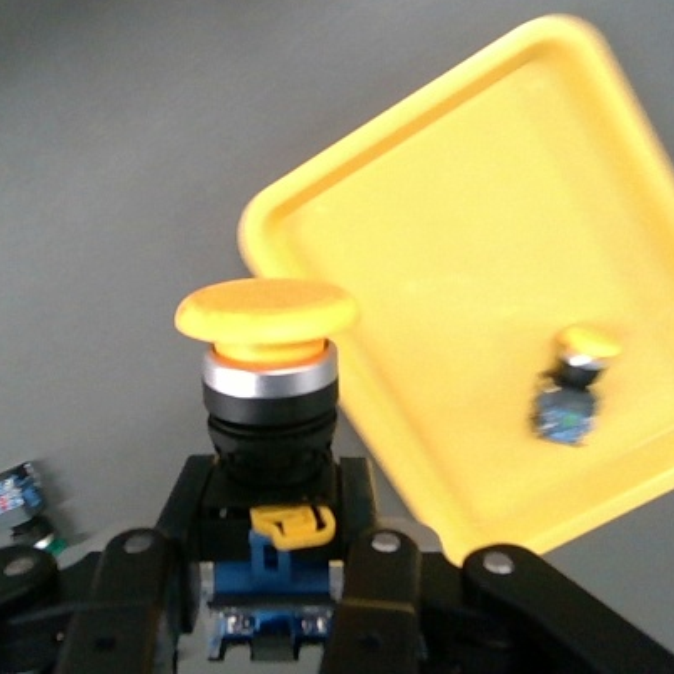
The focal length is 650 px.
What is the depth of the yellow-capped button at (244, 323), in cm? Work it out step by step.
Real size: about 3.7 cm
Opposite edges: (175, 323), (352, 323)
Size in pixels = 352 - 175 = 177 px
Distance = focal length * real size / size in pixels = 650 * 3.7 / 177 = 13.6 cm
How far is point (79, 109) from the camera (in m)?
0.466
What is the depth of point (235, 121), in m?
0.459
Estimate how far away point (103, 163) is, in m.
0.473
